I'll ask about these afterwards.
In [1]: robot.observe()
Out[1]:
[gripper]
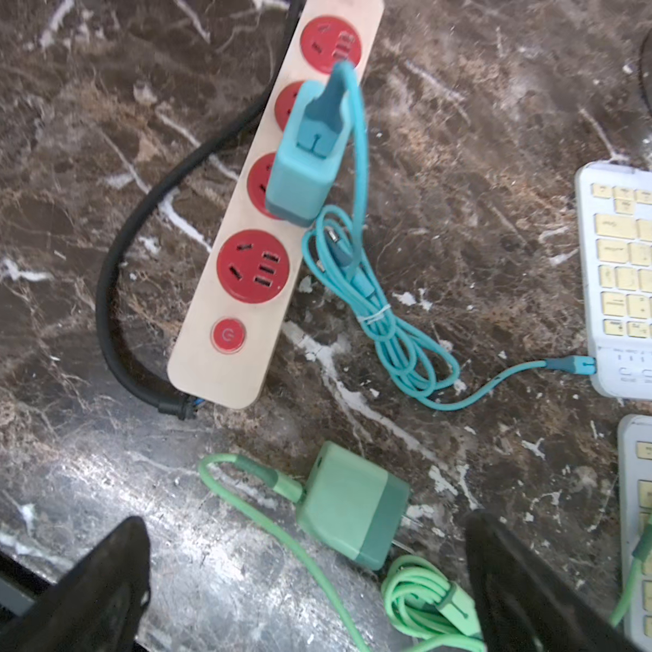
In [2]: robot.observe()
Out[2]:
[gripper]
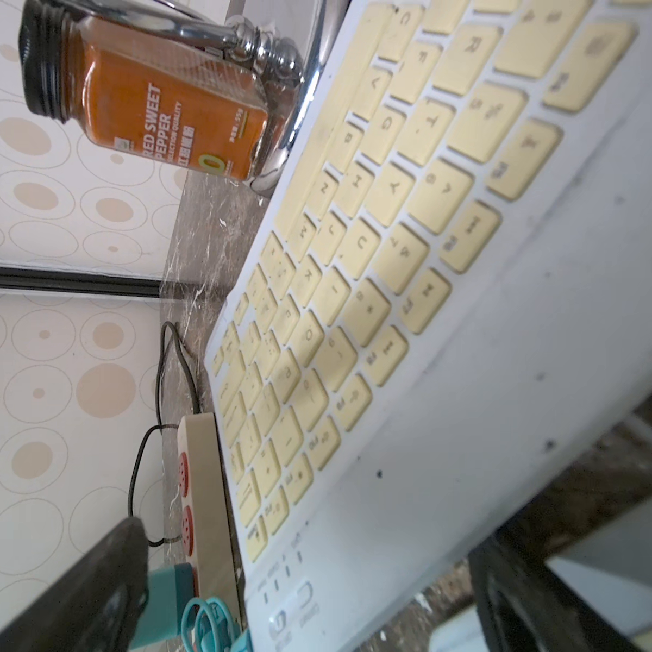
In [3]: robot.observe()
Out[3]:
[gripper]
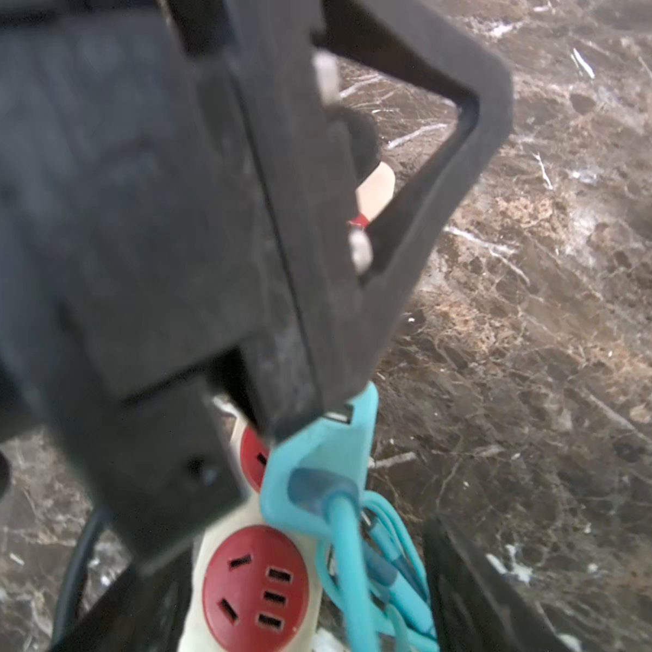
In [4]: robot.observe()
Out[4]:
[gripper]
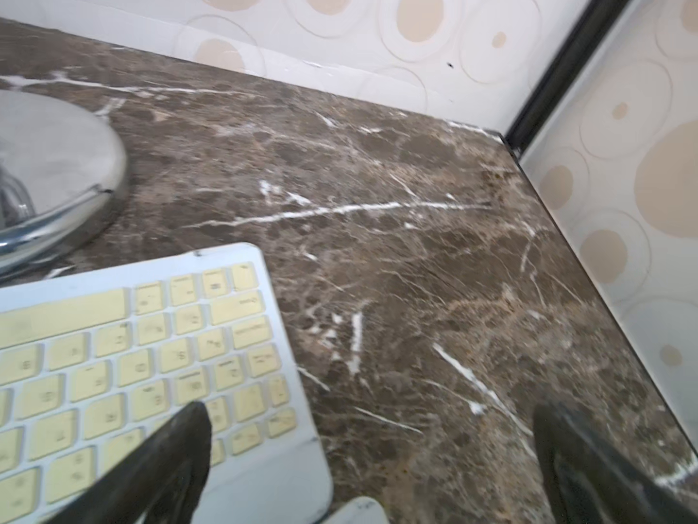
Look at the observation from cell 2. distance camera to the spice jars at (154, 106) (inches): 6.6
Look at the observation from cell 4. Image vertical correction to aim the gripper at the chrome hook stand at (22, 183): up
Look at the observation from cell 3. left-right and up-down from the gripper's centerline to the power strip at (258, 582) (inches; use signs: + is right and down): (-0.7, 1.7)
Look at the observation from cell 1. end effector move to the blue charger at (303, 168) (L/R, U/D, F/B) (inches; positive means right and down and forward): (-0.1, -2.9, 3.7)
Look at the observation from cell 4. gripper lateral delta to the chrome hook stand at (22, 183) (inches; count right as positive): -7.8
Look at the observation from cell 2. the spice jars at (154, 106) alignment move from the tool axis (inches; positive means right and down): (-2.8, -3.8)
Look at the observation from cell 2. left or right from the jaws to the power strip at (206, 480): left
